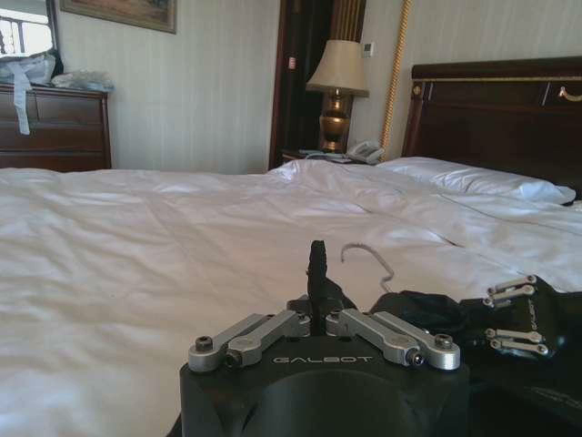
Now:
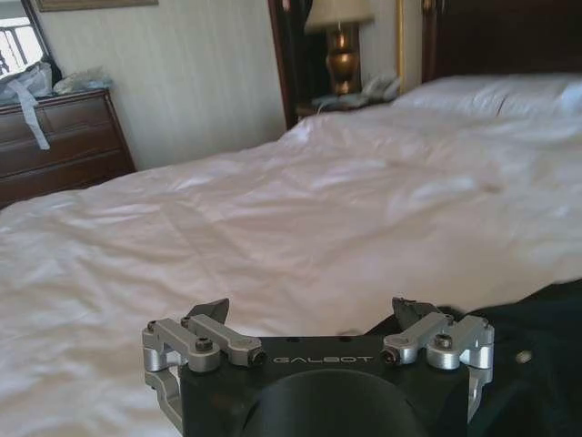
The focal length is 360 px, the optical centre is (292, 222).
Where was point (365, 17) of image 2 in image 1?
[361, 91]
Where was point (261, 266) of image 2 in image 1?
[239, 264]
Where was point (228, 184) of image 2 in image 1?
[213, 196]
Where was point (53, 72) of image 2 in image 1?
[56, 65]
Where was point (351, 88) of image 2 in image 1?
[337, 148]
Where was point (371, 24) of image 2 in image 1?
[365, 98]
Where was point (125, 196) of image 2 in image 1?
[108, 186]
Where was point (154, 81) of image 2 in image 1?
[152, 99]
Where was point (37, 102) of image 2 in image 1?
[31, 88]
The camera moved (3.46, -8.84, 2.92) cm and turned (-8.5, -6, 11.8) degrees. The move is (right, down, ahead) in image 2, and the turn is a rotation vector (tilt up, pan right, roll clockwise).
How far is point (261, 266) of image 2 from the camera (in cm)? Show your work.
Match in image 1: (239, 264)
Lens distortion: small
Without the rotation = (239, 264) rotated by (8.5, 6, -11.8) degrees = (281, 217)
Parallax in y = 217 - 266 = -49 px
Pixels from centre = 217 - 222 = -5 px
Depth = (focal length × move down - pixels from centre × move ahead) / parallax = (360 × (-8.84) - (-5) × 2.92) / (-49) = (-3182.4 - (-14.6)) / (-49) = -3167.8 / (-49) = 64.6 cm
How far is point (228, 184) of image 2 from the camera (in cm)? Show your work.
Match in image 1: (213, 196)
Lens distortion: small
Without the rotation = (213, 196) rotated by (8.5, 6, -11.8) degrees = (241, 156)
Parallax in y = 156 - 184 = -28 px
Pixels from centre = 156 - 222 = -66 px
Depth = (focal length × move down - pixels from centre × move ahead) / parallax = (360 × (-8.84) - (-66) × 2.92) / (-28) = (-3182.4 - (-192.72)) / (-28) = -2989.68 / (-28) = 106.8 cm
